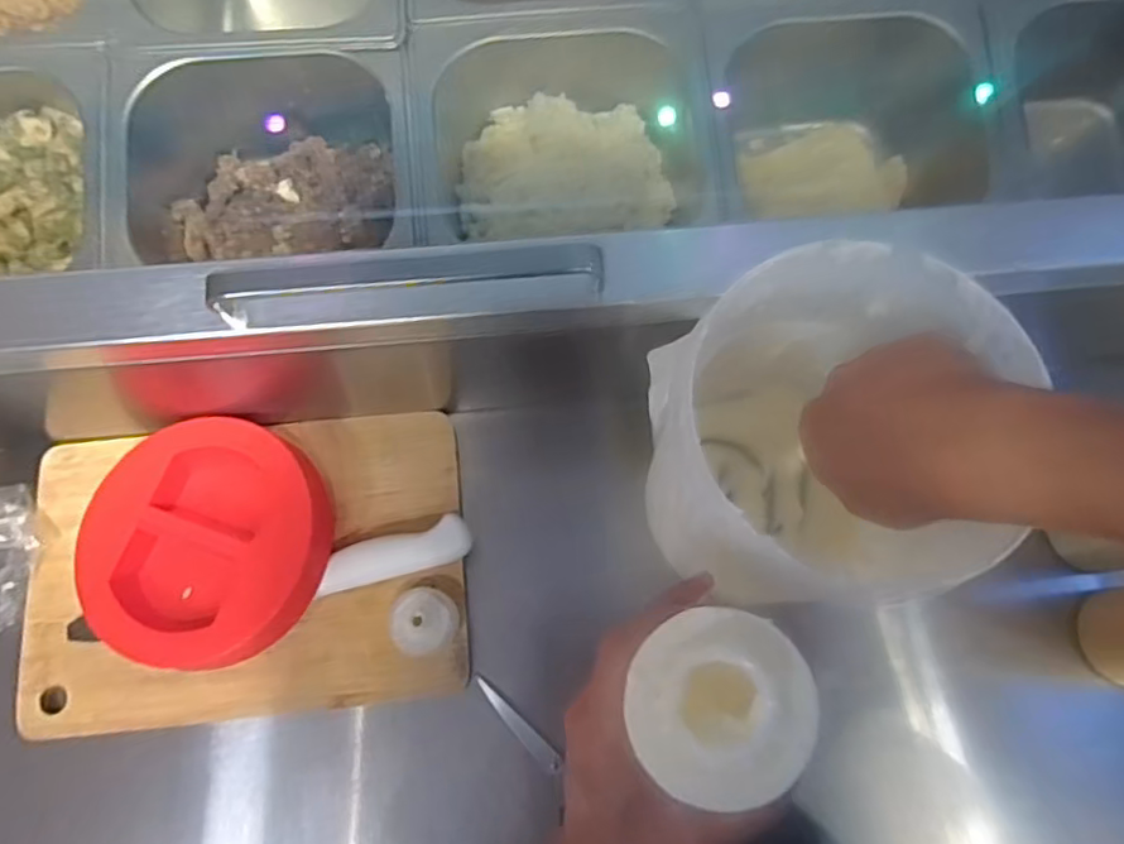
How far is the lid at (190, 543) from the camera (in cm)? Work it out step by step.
Edge pixels: (76, 543), (333, 543)
Actual span ≈ 17.4 cm
Span in pixels = 333 - 76 = 257 px
Focal length ≈ 740 px
Distance from the camera = focal length · actual span / span in pixels = 740 · 17.4 / 257 = 50.1 cm
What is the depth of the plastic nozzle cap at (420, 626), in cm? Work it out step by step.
Edge pixels: (389, 621), (460, 621)
Actual span ≈ 4.8 cm
Span in pixels = 460 - 389 = 71 px
Distance from the camera = focal length · actual span / span in pixels = 740 · 4.8 / 71 = 50.0 cm
